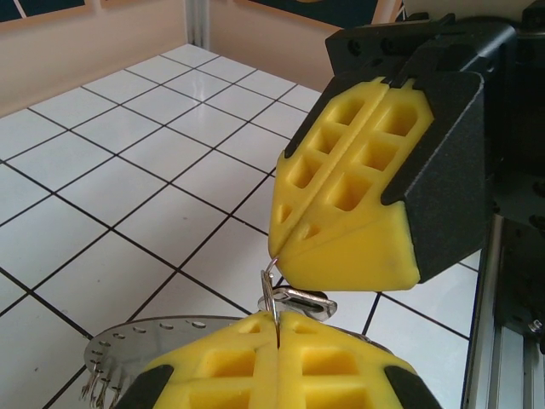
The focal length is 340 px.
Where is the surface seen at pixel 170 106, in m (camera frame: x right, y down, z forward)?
(-0.177, -0.177, 0.594)

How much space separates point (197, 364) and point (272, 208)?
5.4 centimetres

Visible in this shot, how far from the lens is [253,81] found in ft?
2.287

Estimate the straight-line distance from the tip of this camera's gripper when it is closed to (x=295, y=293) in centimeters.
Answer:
1.6

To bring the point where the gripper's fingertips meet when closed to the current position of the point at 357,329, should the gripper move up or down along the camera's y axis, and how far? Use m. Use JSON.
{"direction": "down", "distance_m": 0.091}

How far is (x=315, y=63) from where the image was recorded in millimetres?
735

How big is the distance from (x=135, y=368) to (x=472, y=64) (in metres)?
0.152

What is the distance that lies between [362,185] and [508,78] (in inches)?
2.02

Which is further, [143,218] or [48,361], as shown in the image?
[143,218]

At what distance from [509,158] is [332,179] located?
6.1cm

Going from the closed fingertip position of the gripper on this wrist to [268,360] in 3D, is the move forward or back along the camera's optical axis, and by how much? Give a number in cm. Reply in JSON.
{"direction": "back", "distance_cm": 2.7}

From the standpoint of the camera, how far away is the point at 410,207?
0.269 feet

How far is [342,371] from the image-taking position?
7.1cm

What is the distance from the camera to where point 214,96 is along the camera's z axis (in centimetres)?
63.6

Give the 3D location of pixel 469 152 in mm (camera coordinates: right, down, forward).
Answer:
(52, -14, 87)

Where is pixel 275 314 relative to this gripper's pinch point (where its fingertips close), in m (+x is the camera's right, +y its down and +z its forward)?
(0.000, -0.006, -0.007)

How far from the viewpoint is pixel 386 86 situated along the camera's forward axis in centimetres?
10.0

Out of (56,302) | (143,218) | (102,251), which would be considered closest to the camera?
(56,302)

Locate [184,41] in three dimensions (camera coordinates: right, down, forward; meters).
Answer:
(-0.213, -0.406, 0.823)

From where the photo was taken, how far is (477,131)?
8.5 centimetres

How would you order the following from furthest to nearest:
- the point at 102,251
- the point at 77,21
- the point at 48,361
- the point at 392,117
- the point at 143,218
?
the point at 77,21 → the point at 143,218 → the point at 102,251 → the point at 48,361 → the point at 392,117

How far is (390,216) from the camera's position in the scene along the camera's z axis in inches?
3.20

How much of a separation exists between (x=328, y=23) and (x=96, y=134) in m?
0.493

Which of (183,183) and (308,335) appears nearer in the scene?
(308,335)

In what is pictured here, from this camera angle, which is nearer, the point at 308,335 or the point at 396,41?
the point at 308,335

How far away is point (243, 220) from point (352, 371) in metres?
0.364

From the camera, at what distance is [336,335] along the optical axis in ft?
0.250
